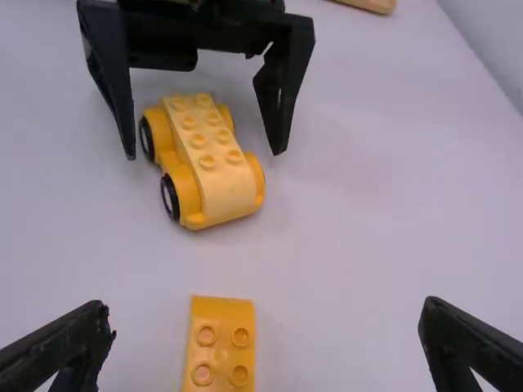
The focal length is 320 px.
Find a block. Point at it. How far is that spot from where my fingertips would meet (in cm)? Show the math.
Where the fingertips would meet: at (264, 317), depth ≈ 9.5 cm
Block: at (218, 343), depth ≈ 14.7 cm
Ahead = object depth − fingertip depth = 14.7 − 9.5 = 5.2 cm
Right of the fingertips ≈ -2.1 cm
Down from the fingertips ≈ 3.1 cm
Straight-line distance = √(ahead² + right² + down²) = √(5.2² + (-2.1)² + 3.1²) = 6.4 cm
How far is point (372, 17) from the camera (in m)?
0.456
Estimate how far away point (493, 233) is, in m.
0.274
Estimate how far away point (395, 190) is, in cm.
26.8
